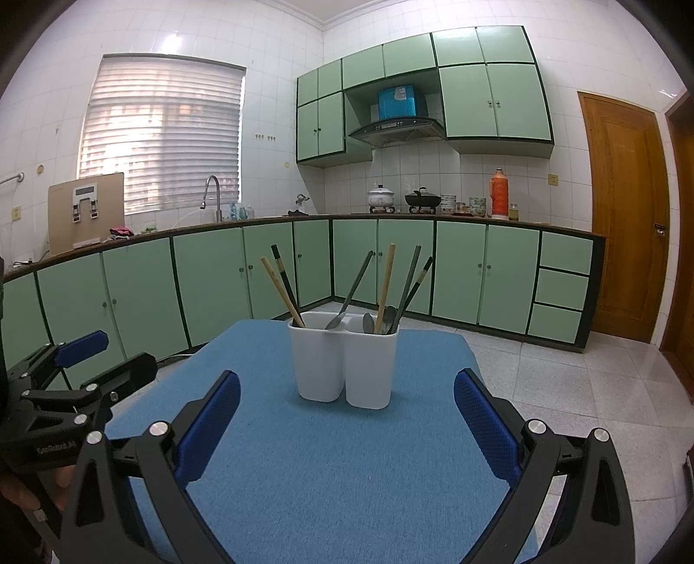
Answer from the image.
(1) Which is more close to camera, the spot at pixel (198, 188) or the spot at pixel (131, 263)?
Solution: The spot at pixel (131, 263).
(2) What's the camera depth reading for the spot at pixel (194, 158)?
Solution: About 1.68 metres.
(3) What's the 3D distance the spot at pixel (194, 158) to the spot at pixel (309, 174)?
Solution: About 1.33 metres.
(4) How far away does the spot at pixel (309, 174) sit from the point where this was shot?
Solution: About 2.70 metres.
(5) the spot at pixel (176, 312) or the spot at pixel (394, 283) nearer to camera
Solution: The spot at pixel (176, 312).
(6) If I drew a straight line from the spot at pixel (394, 283) to the spot at pixel (198, 188), how long would it be?
Solution: About 1.76 metres.
